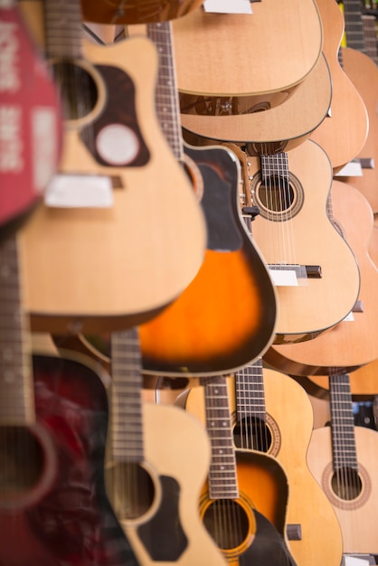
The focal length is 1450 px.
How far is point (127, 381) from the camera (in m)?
2.593
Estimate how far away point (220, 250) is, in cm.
295.1
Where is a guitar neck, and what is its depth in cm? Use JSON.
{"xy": [167, 87], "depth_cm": 286.4}
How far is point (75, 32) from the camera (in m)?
2.468
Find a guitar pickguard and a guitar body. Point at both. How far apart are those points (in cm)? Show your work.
Guitar pickguard: pixel (117, 117), depth ≈ 245.7 cm
Guitar body: pixel (123, 230), depth ≈ 234.0 cm
Difference across the image ≈ 19.5 cm
Depth difference = 245.7 - 234.0 = 11.7 cm
Total distance = √(difference across the image² + depth difference²) = √(19.5² + 11.7²) = 22.7 cm
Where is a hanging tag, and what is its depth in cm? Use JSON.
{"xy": [80, 192], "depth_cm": 231.8}
